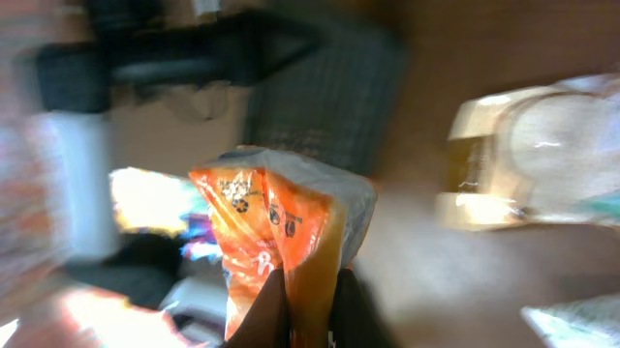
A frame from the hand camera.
How much distance separates the camera from the point at (356, 23)?
Approximately 58.4 cm.
Depth-wise, the point at (378, 188) or the point at (547, 123): which comes first?
The point at (547, 123).
Estimate how far from the lens the point at (390, 279) is.
Approximately 53.1 cm.
What distance separates the point at (262, 111) from the camera?
Approximately 59.3 cm.
Estimate the distance from the camera to the point at (241, 27).
Approximately 26.8 cm.
Distance between the point at (262, 111) and the point at (547, 123) please
Approximately 43.7 cm.
Depth estimate for the point at (452, 323), please.
Approximately 39.0 cm.
